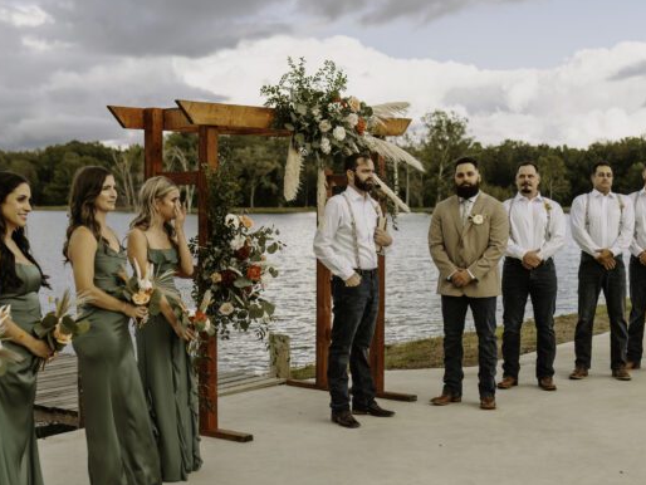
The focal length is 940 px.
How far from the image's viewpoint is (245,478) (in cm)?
609

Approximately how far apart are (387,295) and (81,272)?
23356mm

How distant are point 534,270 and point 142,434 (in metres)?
4.62

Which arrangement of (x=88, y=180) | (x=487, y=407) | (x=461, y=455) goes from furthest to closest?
(x=487, y=407)
(x=461, y=455)
(x=88, y=180)

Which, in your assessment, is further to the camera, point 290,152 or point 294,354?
point 294,354

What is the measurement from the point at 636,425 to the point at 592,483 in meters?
1.75

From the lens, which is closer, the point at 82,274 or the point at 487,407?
the point at 82,274

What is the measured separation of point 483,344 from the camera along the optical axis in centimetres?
819

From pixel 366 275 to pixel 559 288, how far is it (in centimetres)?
2331

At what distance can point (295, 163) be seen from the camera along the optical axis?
7.58 metres

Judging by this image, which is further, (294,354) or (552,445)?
(294,354)

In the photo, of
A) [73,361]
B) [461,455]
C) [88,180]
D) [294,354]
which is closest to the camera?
[88,180]

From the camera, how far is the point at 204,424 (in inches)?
287

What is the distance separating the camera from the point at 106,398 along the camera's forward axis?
5.45 metres

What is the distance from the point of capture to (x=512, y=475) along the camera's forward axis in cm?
607

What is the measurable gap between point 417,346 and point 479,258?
19.6 feet

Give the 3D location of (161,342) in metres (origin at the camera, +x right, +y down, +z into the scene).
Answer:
(-1.03, 0.64, 5.99)

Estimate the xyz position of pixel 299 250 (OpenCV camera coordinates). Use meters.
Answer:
(-1.24, 0.45, 50.24)

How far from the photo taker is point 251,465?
20.9 feet

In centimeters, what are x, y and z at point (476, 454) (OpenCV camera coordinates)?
(109, 150, 660)

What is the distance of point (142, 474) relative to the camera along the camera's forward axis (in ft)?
18.5

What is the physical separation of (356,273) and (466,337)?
7075 millimetres

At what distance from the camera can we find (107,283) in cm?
546
